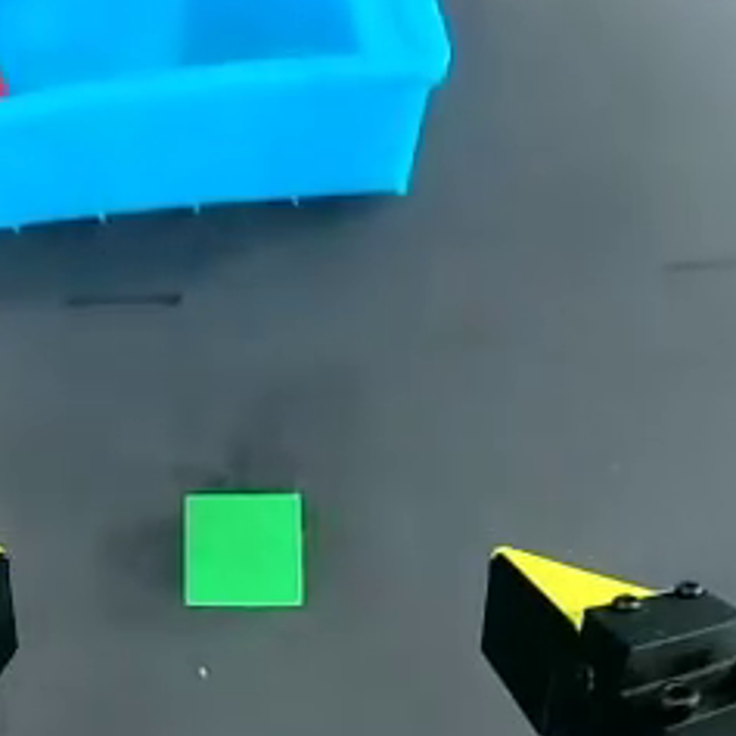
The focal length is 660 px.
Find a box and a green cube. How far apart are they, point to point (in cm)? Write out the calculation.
Box: pixel (113, 122), depth ≈ 17.5 cm
Green cube: pixel (246, 548), depth ≈ 15.7 cm
Gap in the image plane ≈ 11.9 cm
Depth gap = 17.5 - 15.7 = 1.8 cm
Straight-line distance = √(gap in the image plane² + depth gap²) = √(11.9² + 1.8²) = 12.0 cm
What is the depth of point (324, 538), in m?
0.184
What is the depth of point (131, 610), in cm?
17.9
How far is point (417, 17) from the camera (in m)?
0.163
